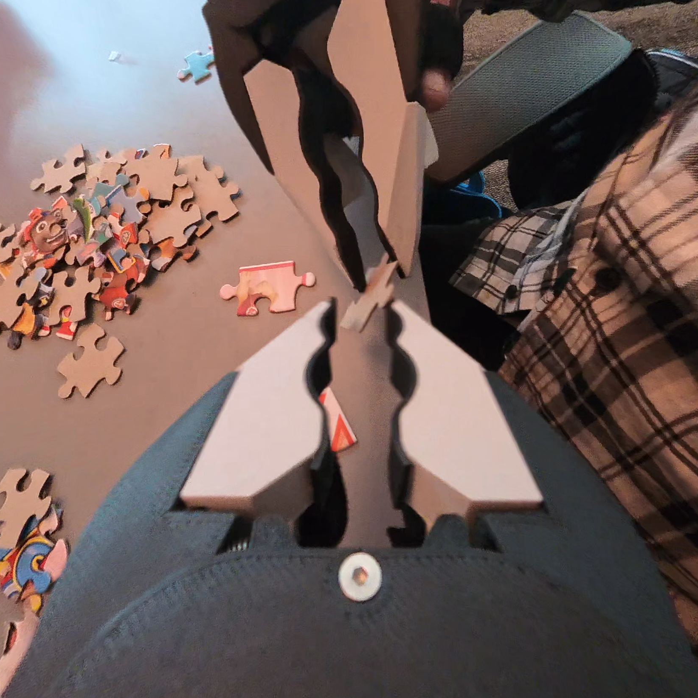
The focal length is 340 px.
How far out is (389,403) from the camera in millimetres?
191

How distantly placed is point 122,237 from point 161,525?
248mm

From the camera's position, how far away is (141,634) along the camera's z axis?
0.151 feet

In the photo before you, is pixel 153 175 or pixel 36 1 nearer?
pixel 153 175

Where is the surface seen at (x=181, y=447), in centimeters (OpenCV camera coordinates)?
(-3.5, 2.1, 7.5)

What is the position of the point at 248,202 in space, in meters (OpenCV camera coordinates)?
(-0.070, -0.105, 0.243)

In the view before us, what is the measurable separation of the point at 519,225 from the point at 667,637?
0.345 m

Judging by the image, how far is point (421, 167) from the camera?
0.134 meters

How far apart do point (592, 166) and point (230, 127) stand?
1.349ft

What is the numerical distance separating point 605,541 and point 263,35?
193mm

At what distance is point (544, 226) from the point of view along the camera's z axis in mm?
310

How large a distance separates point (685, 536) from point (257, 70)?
296mm

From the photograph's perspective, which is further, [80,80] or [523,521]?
[80,80]

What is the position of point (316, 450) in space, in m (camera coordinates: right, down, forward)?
(-0.007, 0.021, 0.073)

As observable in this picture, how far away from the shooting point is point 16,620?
20.3 cm

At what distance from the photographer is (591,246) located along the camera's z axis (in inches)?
7.16

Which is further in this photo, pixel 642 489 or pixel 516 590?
pixel 642 489

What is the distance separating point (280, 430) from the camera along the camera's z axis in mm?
78

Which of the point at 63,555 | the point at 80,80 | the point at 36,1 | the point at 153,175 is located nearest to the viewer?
the point at 63,555

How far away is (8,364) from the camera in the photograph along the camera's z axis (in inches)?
9.80

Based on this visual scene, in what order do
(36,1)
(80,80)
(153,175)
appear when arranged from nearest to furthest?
1. (153,175)
2. (80,80)
3. (36,1)

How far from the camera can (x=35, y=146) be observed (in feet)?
0.986

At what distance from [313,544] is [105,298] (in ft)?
0.694
